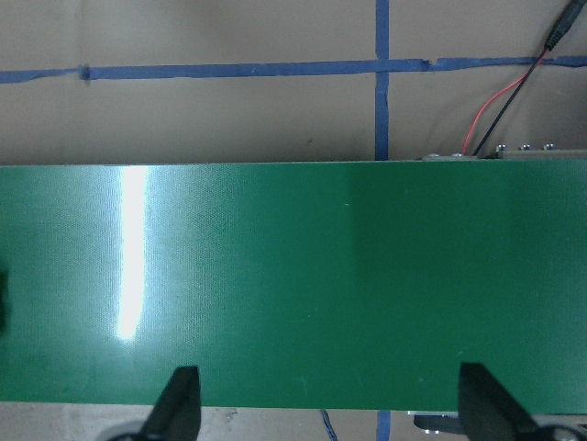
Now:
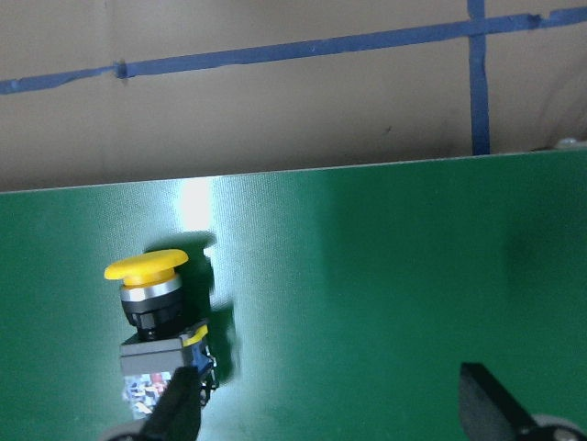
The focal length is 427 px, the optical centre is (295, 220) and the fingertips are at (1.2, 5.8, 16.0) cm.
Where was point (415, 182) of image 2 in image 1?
[336, 178]
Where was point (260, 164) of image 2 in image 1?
[205, 162]
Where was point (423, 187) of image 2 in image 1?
[342, 183]
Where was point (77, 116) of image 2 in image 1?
[41, 109]
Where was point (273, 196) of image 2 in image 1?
[215, 184]
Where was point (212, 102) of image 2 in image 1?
[164, 107]
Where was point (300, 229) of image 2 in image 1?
[242, 214]
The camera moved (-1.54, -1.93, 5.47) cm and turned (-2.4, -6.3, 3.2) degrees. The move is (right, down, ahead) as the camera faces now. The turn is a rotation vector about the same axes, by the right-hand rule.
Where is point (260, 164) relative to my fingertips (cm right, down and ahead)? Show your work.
Same point in image 1: (205, 162)
Lens distortion: small
Without the rotation = (205, 162) rotated by (2.4, 6.3, -3.2) degrees = (249, 149)
Shift in y = 149 − 164 = -15 px
Pixels from centre = 149 − 220 = -71 px
Depth = (focal length × move down − pixels from centre × move ahead) ÷ shift = (427 × (-1.93) − (-71) × 5.47) ÷ (-15) = (-824.11 − (-388.37)) ÷ (-15) = -435.74 ÷ (-15) = 29.0 cm
Right of the camera = (x − centre x) × depth ÷ focal length = (260 − 295) × 29.0 ÷ 427 = -2.4 cm
Down from the camera = (y − centre y) × depth ÷ focal length = (164 − 220) × 29.0 ÷ 427 = -3.8 cm
From the fingertips = (right, down, depth) − fingertips = (-2.4, -3.8, 29.0) − (1.2, 5.8, 16.0) = (-3.6, -9.6, 13.0) cm
Between the fingers? no
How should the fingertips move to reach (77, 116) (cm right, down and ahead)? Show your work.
Same point in image 1: (41, 109)
Lens distortion: small, but the point shifts too little to triangulate reliably
Depth ≈ 30.7 cm
Right of the camera = (x − centre x) × depth ÷ focal length = (77 − 295) × 30.7 ÷ 427 = -15.7 cm
Down from the camera = (y − centre y) × depth ÷ focal length = (116 − 220) × 30.7 ÷ 427 = -7.5 cm
From the fingertips = (right, down, depth) − fingertips = (-15.7, -7.5, 30.7) − (1.2, 5.8, 16.0) = (-16.9, -13.3, 14.7) cm
Between the fingers? no
